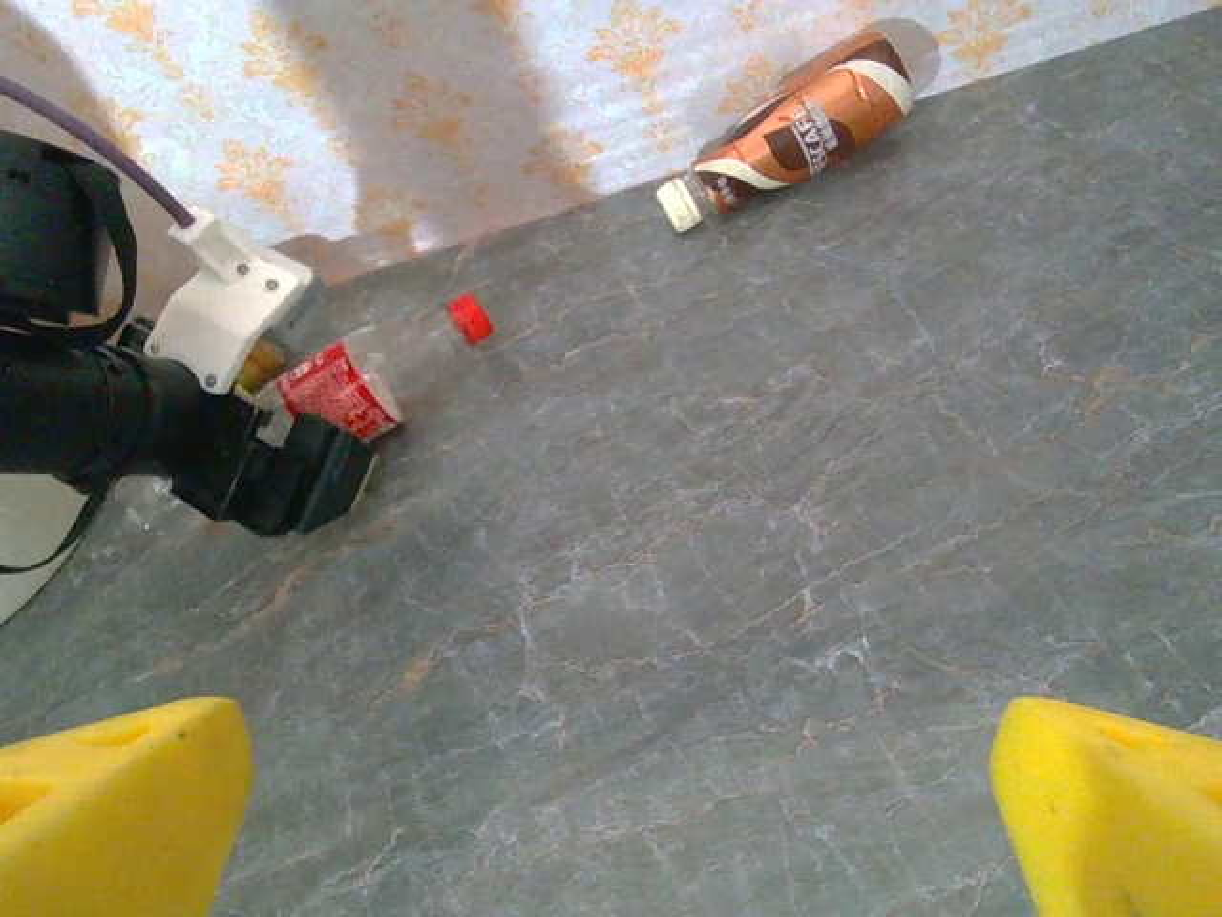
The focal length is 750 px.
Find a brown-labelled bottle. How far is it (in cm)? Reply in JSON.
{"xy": [829, 106], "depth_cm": 44.9}
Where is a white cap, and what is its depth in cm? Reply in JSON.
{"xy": [676, 199], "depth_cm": 47.9}
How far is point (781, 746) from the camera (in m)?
0.302
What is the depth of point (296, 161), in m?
0.528
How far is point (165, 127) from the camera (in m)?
0.504
